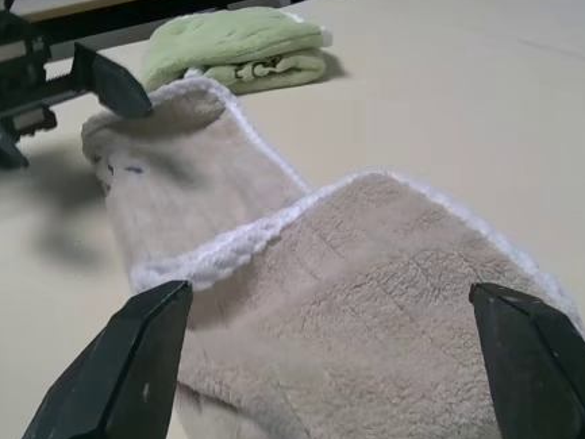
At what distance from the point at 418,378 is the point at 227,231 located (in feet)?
0.44

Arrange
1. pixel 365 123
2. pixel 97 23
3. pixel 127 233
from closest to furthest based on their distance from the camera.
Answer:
pixel 127 233 < pixel 365 123 < pixel 97 23

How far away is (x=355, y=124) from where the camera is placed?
39.0cm

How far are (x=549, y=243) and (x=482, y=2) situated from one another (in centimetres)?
52.8

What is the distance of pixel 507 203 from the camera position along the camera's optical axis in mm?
290

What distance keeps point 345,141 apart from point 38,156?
0.729 ft

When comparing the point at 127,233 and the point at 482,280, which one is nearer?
the point at 482,280

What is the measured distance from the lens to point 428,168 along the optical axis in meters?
0.33

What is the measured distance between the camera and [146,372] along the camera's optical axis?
3.74 inches

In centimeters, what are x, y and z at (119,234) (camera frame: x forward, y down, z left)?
(28.5, 0.9, 9.4)

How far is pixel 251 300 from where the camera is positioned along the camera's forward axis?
0.21 metres

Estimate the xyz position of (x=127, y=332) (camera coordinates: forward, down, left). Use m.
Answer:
(0.096, 0.021, 0.031)

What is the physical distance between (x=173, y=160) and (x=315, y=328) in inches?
7.79

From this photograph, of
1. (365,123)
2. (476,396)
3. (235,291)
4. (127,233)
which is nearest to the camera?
(476,396)

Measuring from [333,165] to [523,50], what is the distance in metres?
0.29

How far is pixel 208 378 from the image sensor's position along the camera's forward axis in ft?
0.60

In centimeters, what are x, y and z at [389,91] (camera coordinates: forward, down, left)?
(44.4, -10.4, -7.9)

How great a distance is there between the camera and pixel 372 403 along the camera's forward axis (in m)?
0.16

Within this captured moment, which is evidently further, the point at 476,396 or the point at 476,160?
the point at 476,160

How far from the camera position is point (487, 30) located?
22.87 inches

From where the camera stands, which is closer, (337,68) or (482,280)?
(482,280)

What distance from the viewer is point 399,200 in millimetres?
213

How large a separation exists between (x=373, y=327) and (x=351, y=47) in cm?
43.1
